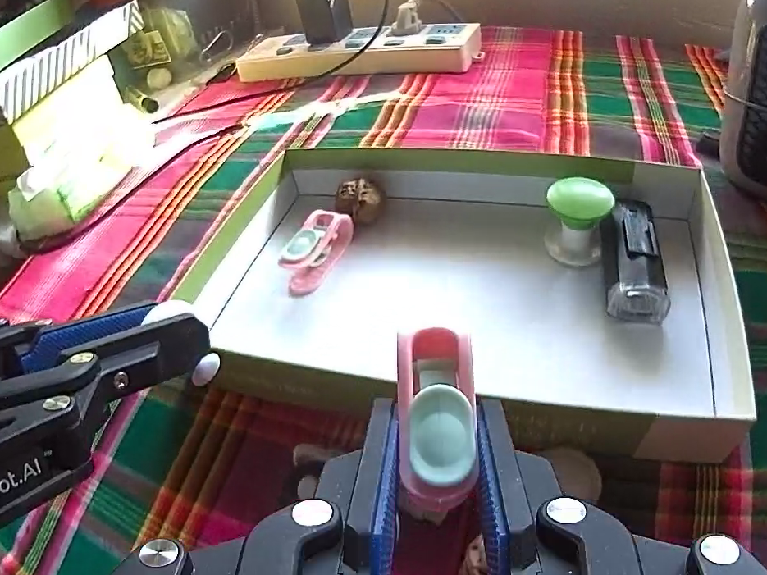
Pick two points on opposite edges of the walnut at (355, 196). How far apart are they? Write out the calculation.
Real size ≈ 2.7 cm
Edges: (339, 185), (380, 212)
Apparent size = √((380 - 339)² + (212 - 185)²) = 49 px
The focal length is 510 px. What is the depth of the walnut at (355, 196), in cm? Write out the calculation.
Distance from the camera = focal length × real size / apparent size = 510 × 2.7 / 49 = 28.1 cm
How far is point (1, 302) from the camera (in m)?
0.289
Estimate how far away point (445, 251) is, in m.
0.258
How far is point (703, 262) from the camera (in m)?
0.219
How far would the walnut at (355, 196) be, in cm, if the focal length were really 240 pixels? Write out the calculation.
Distance from the camera = focal length × real size / apparent size = 240 × 2.7 / 49 = 13.2 cm
